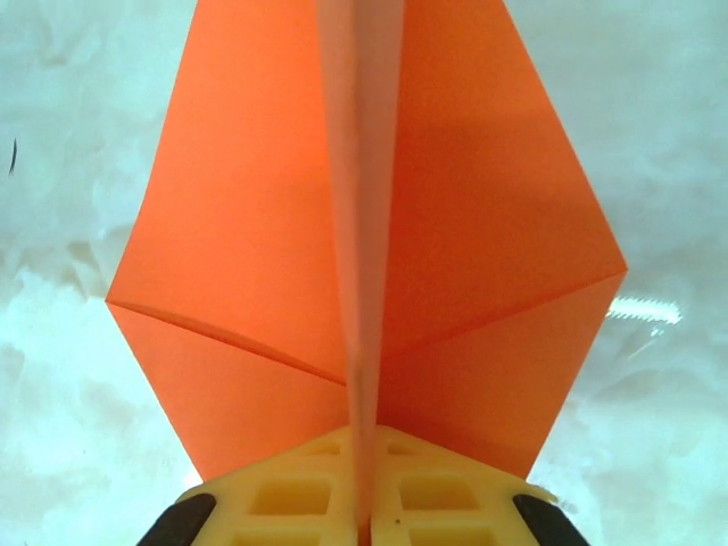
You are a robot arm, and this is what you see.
I'd like to know the distance between pixel (620, 147) and pixel (133, 212).
A. 16 centimeters
B. 28 centimeters

A

What is the distance between the camera and pixel (125, 399)?
A. 11 centimeters
B. 16 centimeters
C. 7 centimeters
D. 5 centimeters

B

Please report the distance between the lens and pixel (635, 207).
A. 13 centimeters
B. 29 centimeters

A

What depth would a depth sensor at the camera report for pixel (620, 147)?
A. 7 centimeters
B. 13 centimeters

B

For this image, determine the depth of pixel (598, 345).
A. 14 centimeters
B. 20 centimeters

A

Say how far pixel (132, 106) is from pixel (125, 399).
A. 10 centimeters
B. 19 centimeters

A

What's the range from the camera to pixel (133, 212)?
A. 48 centimeters
B. 16 centimeters
C. 27 centimeters
D. 83 centimeters

B

